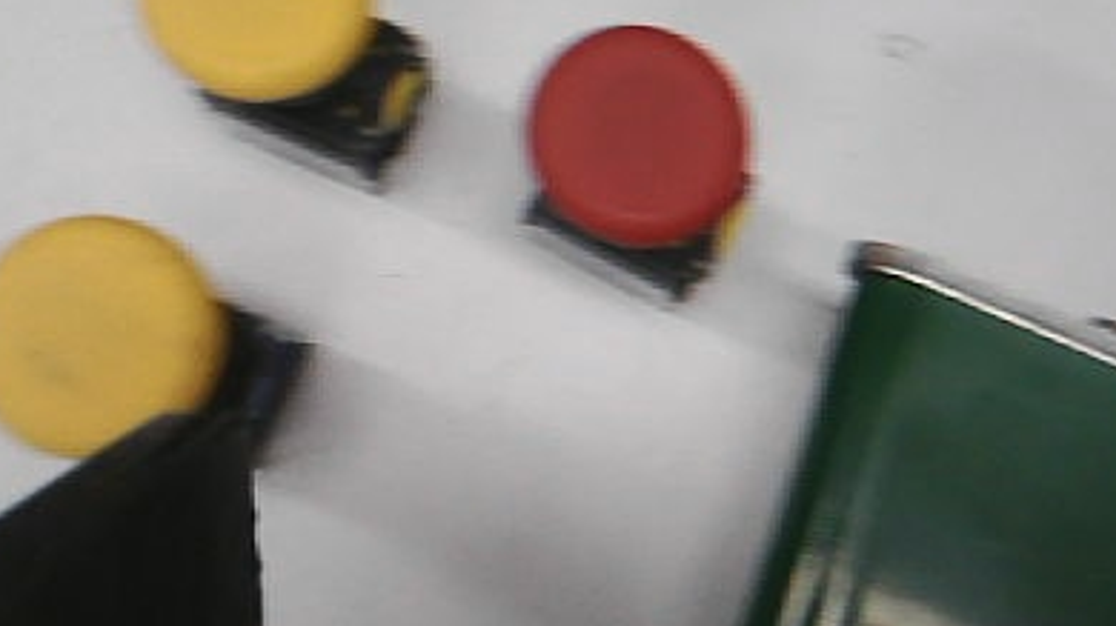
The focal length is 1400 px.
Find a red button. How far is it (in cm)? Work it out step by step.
Pixel: (639, 132)
Opposite edges: (638, 27), (638, 247)
Span in the image = 247 - 27 = 220 px
Actual span ≈ 3.7 cm
Depth = focal length · actual span / span in the image = 1400 · 3.7 / 220 = 23.5 cm
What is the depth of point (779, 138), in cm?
31.1
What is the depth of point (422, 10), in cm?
31.0
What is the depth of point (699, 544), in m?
0.288
